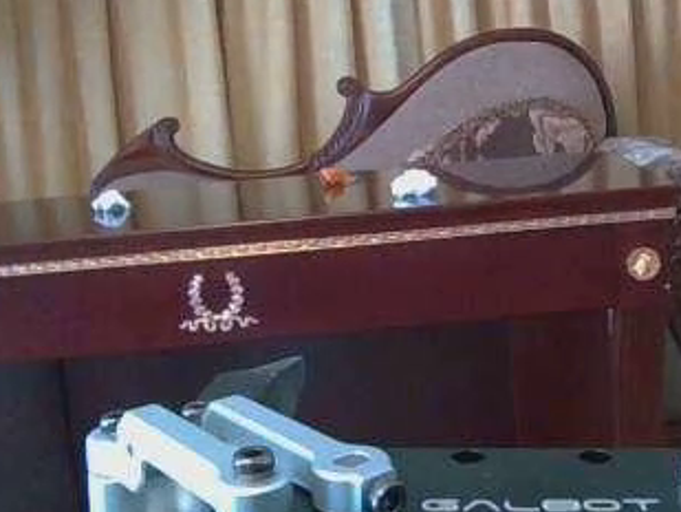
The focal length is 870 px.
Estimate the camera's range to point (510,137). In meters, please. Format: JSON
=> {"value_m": 2.36}
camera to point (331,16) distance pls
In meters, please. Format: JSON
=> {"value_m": 3.11}
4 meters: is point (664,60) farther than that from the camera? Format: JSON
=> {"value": false}
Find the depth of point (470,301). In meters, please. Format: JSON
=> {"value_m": 1.10}
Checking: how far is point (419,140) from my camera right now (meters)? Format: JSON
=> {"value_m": 2.59}
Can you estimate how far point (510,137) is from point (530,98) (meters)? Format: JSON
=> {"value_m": 0.24}
